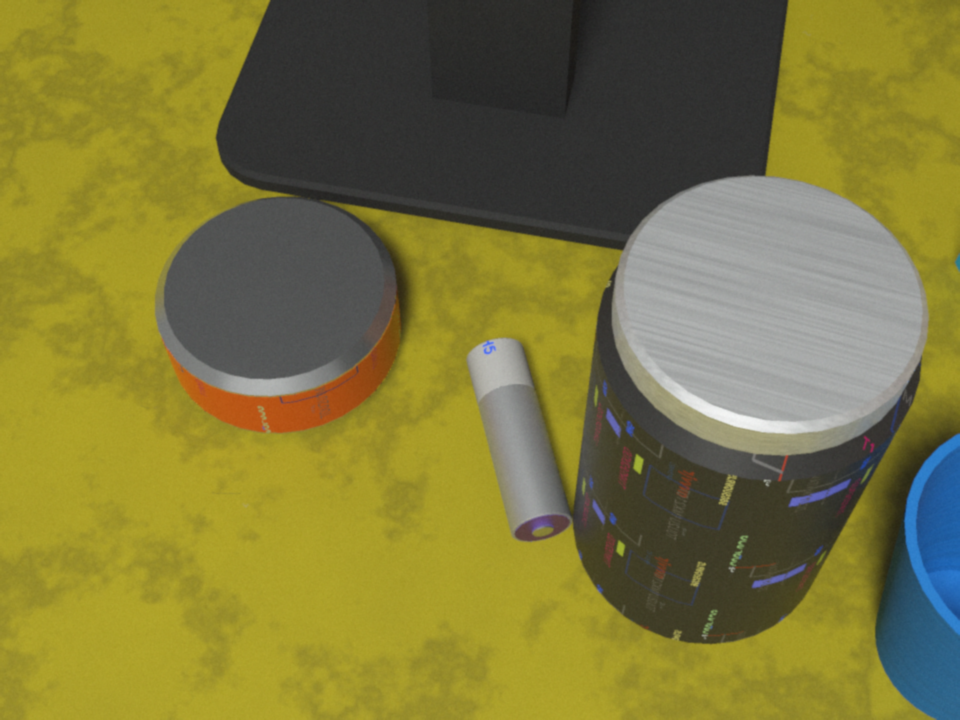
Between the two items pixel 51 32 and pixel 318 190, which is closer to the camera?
pixel 318 190

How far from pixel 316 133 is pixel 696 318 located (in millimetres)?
252

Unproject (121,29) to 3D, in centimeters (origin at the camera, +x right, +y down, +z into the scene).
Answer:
(-15.6, -14.4, 57.3)

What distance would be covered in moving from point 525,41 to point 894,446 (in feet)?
0.664

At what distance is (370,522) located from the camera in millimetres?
450

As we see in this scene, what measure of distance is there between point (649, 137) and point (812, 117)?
7.3 cm

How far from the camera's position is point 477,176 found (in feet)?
1.692

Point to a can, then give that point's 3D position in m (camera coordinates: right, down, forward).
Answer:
(279, 314), at (-0.069, -0.016, 0.453)

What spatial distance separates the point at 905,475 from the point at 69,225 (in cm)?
32.9

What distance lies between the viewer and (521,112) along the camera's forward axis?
1.749 feet

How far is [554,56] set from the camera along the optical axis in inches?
19.80

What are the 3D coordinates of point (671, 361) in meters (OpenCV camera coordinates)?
(0.046, 0.000, 0.314)

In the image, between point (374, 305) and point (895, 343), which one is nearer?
point (895, 343)

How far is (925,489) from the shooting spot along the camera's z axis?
37.3 centimetres

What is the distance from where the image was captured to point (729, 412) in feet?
1.007

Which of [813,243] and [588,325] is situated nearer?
[813,243]

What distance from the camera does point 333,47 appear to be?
55.3 centimetres

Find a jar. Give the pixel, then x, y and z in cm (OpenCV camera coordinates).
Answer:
[740,401], at (6.1, 1.0, 30.8)

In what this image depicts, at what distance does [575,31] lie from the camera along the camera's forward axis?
509 millimetres
